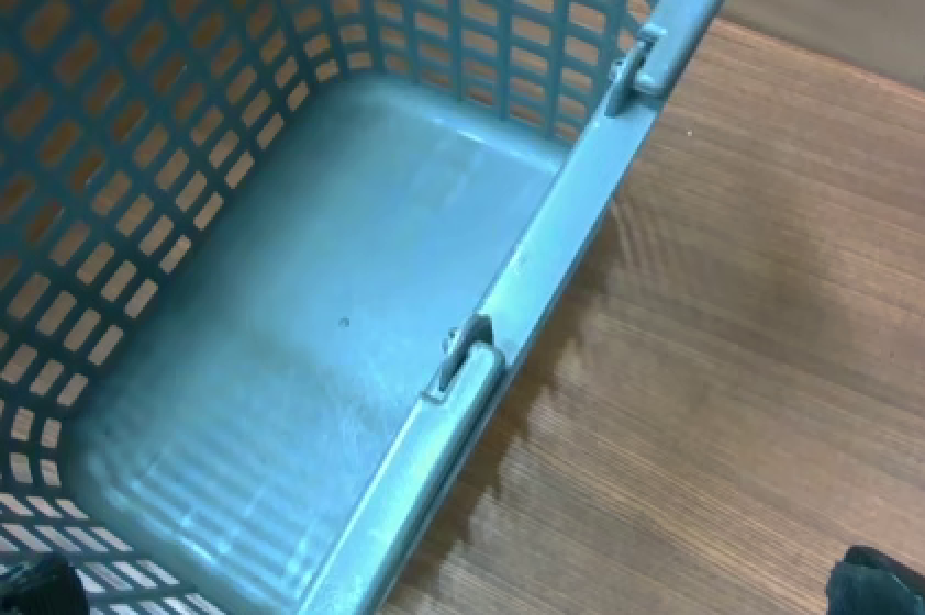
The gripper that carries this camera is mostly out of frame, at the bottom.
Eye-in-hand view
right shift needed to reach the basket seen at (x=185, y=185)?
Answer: nope
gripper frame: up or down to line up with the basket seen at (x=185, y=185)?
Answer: down
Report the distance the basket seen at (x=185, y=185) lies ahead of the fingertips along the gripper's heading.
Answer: 37.3 centimetres
